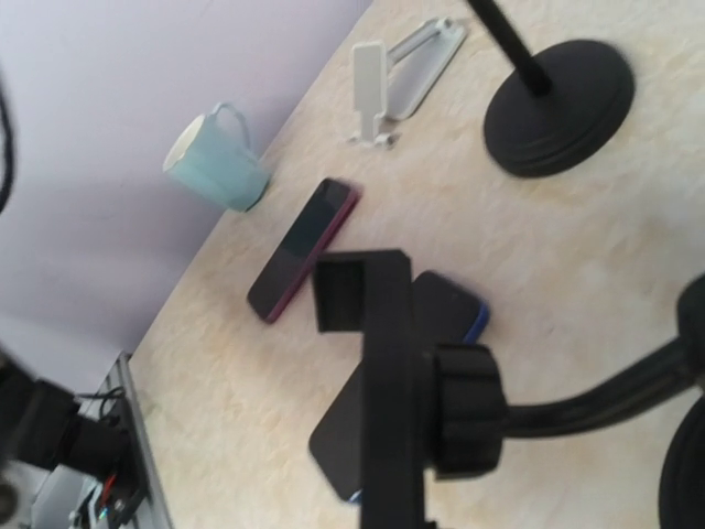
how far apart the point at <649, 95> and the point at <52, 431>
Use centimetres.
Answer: about 58.9 centimeters
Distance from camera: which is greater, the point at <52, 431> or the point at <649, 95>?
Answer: the point at <52, 431>
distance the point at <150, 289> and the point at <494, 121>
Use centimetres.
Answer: about 57.7 centimeters
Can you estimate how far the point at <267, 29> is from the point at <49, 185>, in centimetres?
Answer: about 37.0 centimeters
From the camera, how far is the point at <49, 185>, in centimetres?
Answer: about 68.4 centimeters
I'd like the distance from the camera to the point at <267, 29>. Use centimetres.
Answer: about 76.2 centimeters
